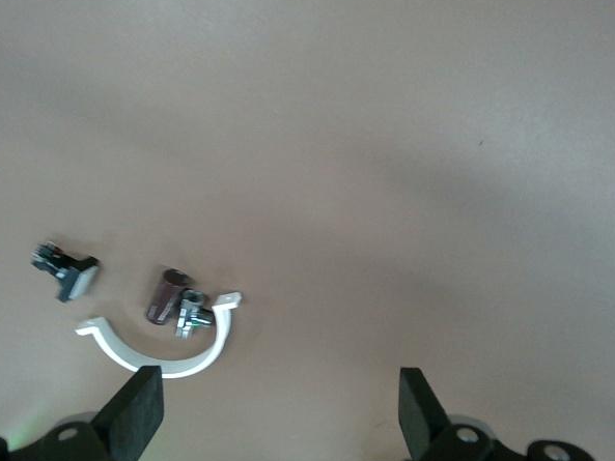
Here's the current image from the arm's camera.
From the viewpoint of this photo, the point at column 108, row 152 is 16.1 in away.
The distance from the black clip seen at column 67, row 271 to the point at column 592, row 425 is 27.0 in.
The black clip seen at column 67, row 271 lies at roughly 17.1 in from the camera.
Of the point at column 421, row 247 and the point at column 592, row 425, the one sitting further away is the point at column 592, row 425.
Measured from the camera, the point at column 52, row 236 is 17.5 in away.
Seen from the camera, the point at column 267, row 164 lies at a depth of 16.1 in.
